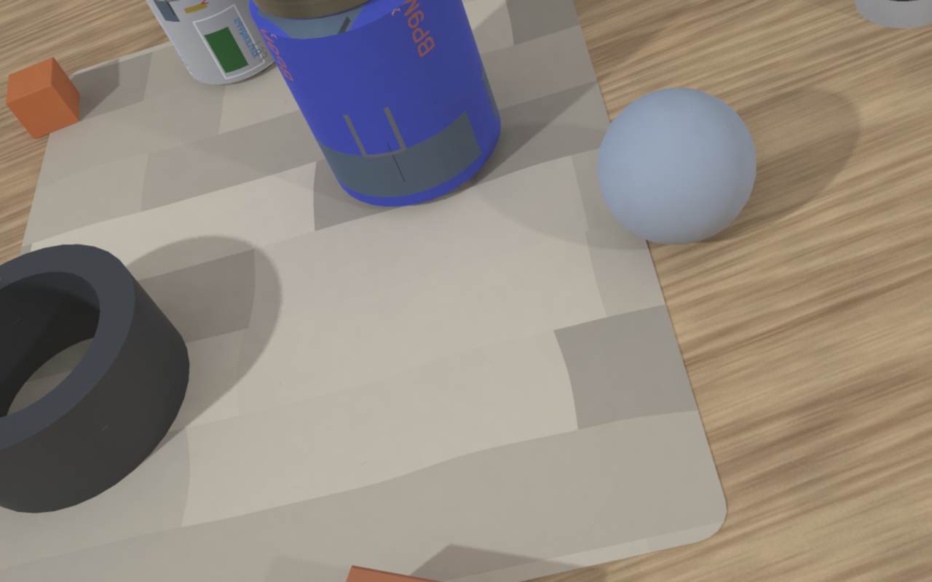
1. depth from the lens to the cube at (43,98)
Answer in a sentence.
I'd say 23.3 inches.
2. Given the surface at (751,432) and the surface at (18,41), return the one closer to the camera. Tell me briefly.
Closer: the surface at (751,432)
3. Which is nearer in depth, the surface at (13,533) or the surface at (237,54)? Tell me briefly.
Should be the surface at (13,533).
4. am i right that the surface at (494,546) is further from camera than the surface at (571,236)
No.
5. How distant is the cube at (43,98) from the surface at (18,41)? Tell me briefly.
Estimated: 5.1 inches.
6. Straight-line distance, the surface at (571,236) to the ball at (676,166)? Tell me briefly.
Around 3.0 inches.
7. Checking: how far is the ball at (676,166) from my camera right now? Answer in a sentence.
The camera is 15.0 inches from the ball at (676,166).
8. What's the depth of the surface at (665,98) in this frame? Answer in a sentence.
It's 15.4 inches away.
